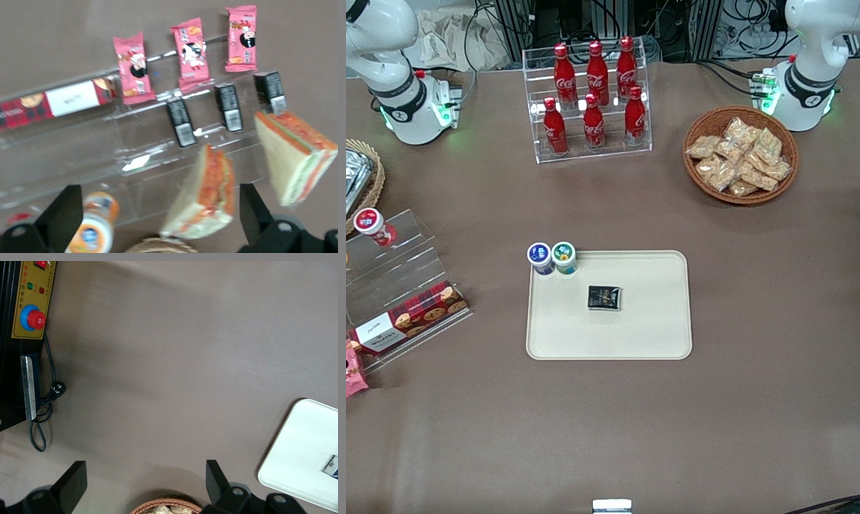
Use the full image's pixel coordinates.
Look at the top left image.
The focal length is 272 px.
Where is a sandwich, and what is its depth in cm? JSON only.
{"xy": [206, 198], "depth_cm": 31.5}
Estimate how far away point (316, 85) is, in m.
0.573
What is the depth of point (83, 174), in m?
0.541
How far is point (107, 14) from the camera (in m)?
0.531
